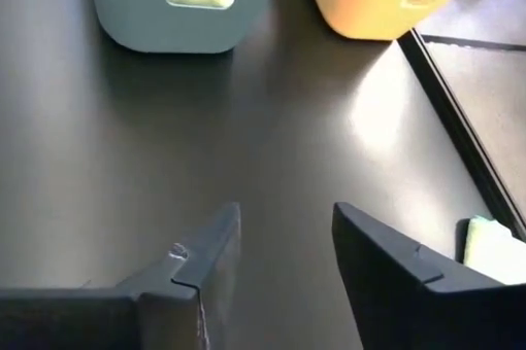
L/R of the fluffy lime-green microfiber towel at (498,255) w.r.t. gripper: right
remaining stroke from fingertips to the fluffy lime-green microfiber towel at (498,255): 21.9 centimetres
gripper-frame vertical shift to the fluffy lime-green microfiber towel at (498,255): down: 17.1 centimetres
